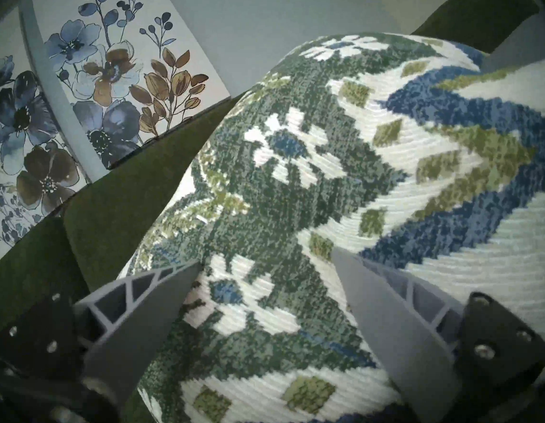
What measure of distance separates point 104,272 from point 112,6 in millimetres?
1156

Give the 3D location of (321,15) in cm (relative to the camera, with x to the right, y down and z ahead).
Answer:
(26.7, -105.2, 109.5)

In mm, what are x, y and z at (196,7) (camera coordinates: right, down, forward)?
(-361, -966, 930)

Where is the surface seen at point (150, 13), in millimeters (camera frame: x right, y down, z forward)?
(-548, -884, 850)

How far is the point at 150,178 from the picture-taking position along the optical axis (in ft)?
1.94

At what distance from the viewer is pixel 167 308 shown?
0.09 meters

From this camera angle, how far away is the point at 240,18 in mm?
989

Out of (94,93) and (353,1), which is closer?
(94,93)

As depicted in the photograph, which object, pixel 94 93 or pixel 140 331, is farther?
pixel 94 93

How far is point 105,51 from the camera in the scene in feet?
2.69

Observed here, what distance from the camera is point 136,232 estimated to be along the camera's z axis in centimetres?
55.1

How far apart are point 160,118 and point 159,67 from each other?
0.22 metres

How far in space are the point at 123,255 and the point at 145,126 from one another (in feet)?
1.97

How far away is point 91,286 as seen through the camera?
541 mm

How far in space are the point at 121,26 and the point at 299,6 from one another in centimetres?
88.6

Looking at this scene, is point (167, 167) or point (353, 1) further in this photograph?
point (353, 1)

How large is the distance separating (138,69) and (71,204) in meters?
0.65

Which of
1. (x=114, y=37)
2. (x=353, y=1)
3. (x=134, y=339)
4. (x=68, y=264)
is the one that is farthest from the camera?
(x=353, y=1)

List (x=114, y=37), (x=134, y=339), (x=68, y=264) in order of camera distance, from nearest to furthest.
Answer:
(x=134, y=339), (x=68, y=264), (x=114, y=37)

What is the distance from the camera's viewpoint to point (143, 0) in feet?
2.73

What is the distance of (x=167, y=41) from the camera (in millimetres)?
887

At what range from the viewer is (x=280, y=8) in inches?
40.75
